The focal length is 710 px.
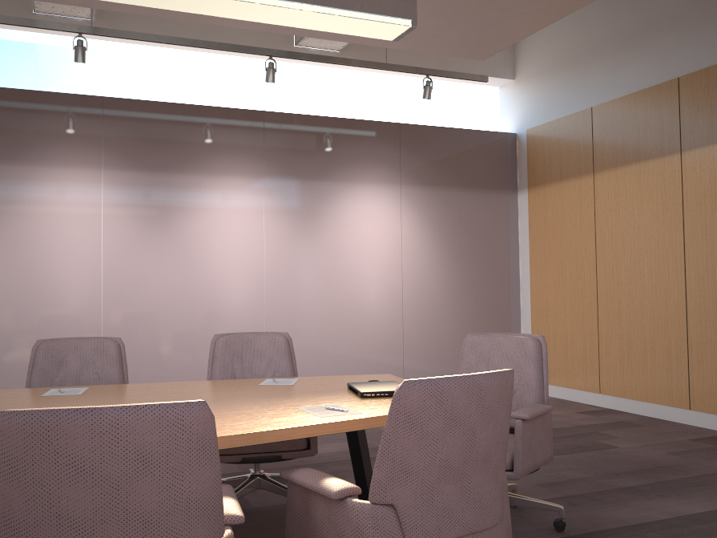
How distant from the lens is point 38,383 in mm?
3787

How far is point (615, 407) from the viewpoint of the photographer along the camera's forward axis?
7.02m

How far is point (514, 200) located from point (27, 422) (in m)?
7.44

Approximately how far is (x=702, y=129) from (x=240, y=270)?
4.38m

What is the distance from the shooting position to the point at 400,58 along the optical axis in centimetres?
787

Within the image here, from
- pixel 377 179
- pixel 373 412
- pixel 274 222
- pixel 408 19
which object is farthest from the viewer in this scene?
pixel 377 179

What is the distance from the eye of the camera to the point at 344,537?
207 cm

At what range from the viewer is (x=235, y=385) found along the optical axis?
3.41 metres

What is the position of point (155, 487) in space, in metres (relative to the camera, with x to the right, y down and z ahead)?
(-0.46, 0.49, 1.60)

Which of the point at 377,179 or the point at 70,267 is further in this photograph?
the point at 377,179

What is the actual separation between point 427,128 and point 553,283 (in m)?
2.21

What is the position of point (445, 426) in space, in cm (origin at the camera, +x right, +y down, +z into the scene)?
(25, 45, 203)

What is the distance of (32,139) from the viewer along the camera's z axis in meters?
6.33

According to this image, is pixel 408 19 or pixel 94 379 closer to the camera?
pixel 408 19

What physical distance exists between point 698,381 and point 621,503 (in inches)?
102

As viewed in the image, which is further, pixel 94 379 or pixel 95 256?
pixel 95 256

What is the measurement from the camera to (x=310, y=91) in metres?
7.77

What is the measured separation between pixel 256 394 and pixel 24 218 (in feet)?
13.8

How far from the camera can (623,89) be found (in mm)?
6897

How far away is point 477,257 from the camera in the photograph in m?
8.18

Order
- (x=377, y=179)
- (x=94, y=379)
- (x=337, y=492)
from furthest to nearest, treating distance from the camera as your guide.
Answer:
(x=377, y=179) → (x=94, y=379) → (x=337, y=492)

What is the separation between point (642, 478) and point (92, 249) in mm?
4907

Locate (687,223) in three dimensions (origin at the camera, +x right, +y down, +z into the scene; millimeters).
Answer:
(2860, -398, 6217)
